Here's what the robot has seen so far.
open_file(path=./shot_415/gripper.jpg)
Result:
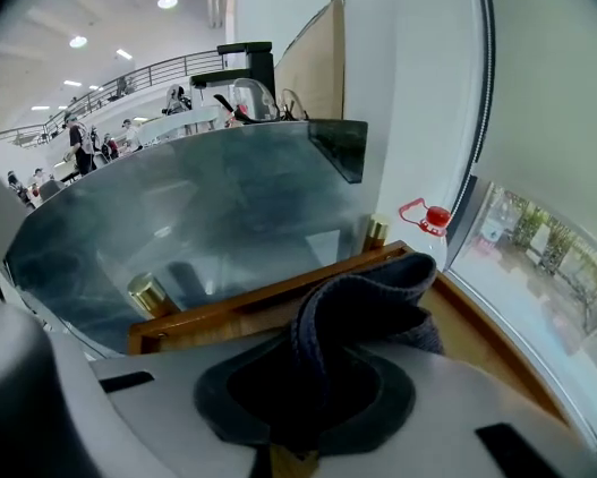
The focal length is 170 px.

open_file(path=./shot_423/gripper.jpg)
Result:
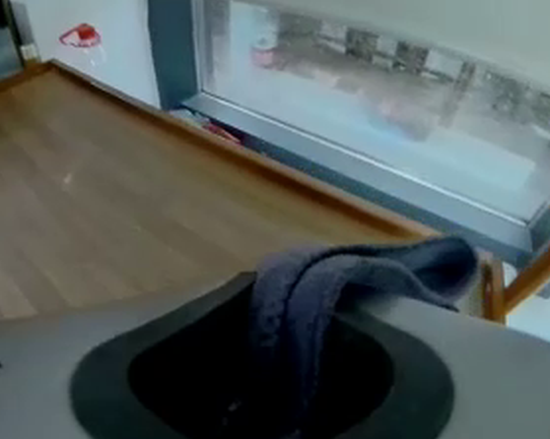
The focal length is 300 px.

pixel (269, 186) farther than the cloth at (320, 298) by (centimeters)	19
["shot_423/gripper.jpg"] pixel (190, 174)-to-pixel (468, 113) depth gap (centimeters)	31
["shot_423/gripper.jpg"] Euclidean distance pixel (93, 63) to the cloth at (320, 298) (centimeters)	63
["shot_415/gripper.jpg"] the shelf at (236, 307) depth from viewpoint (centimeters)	13
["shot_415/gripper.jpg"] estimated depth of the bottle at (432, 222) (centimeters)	20
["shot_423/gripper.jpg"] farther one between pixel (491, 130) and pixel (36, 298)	pixel (491, 130)
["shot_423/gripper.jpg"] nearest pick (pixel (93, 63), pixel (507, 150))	pixel (93, 63)
